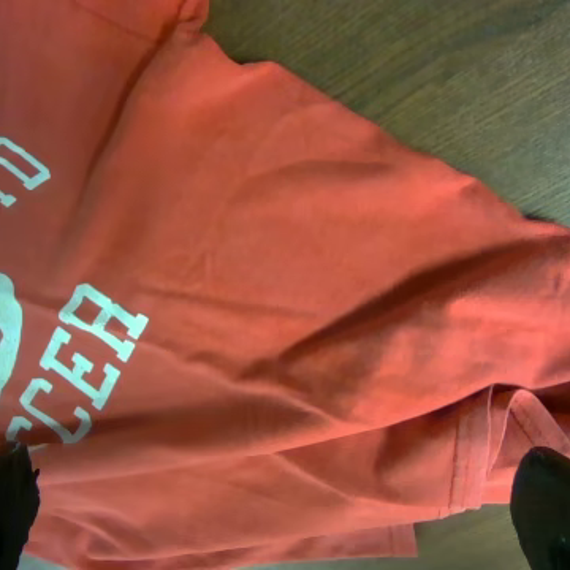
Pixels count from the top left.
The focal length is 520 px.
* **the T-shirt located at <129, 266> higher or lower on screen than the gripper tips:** higher
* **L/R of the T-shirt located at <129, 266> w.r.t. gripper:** left
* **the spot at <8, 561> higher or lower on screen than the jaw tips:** lower
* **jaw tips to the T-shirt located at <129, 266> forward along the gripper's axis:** 206 mm
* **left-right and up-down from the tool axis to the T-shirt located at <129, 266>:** left 87 mm and down 45 mm
